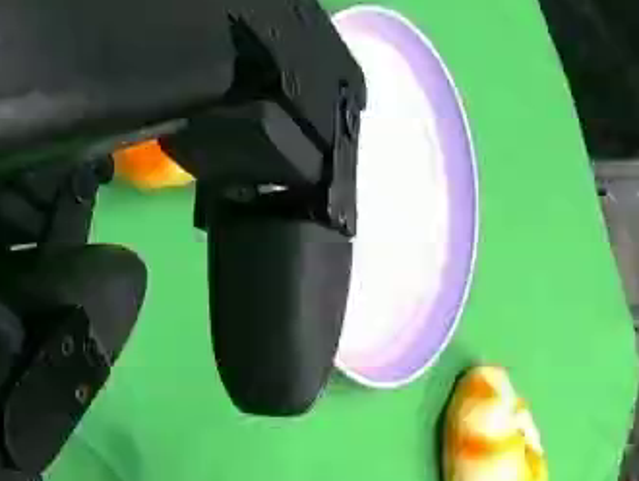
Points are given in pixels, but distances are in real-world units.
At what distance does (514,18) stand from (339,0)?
0.239 metres

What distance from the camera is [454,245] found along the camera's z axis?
482 millimetres

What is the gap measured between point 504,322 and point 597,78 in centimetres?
59.0

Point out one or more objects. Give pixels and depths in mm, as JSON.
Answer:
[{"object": "plate", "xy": [415, 208], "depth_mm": 466}, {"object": "bread", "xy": [492, 447], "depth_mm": 477}]

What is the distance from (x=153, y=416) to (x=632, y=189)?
39.21 inches

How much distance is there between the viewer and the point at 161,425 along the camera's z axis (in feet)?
0.982

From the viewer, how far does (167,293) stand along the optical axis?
0.307 meters

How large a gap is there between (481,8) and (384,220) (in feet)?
0.686

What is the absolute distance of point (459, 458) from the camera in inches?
18.70

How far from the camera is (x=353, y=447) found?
41.0cm

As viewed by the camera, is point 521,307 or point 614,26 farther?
point 614,26

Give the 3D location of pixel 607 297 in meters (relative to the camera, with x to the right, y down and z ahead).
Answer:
(0.285, 0.059, 0.786)

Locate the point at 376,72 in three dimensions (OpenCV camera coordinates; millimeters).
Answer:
(30, -91, 429)

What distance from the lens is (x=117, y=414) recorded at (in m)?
0.282

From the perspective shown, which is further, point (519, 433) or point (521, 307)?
point (521, 307)

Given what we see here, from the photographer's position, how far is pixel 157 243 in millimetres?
305

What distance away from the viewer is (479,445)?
0.476m

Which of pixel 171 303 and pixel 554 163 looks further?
pixel 554 163
